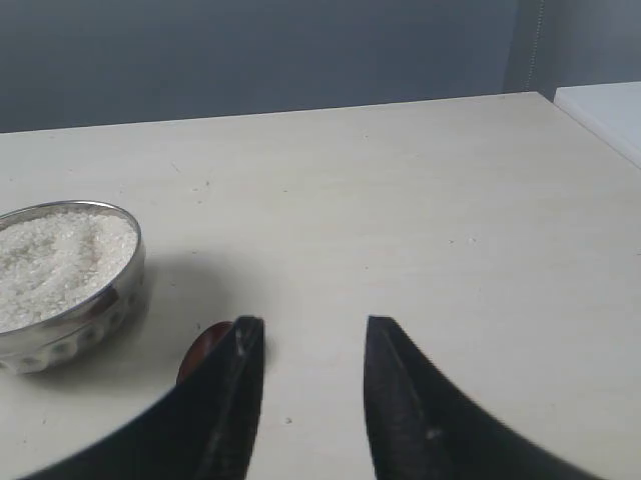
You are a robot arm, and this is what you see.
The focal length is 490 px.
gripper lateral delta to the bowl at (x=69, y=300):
15.1 centimetres left
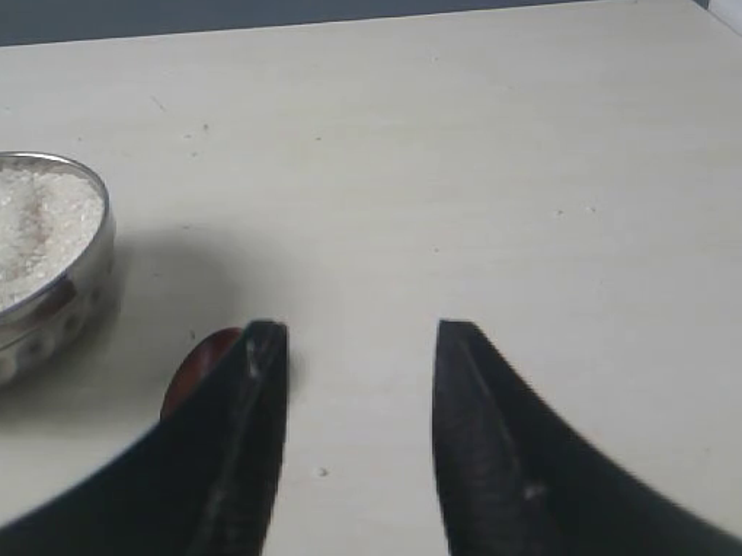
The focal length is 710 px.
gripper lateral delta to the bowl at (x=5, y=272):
15.8 centimetres left
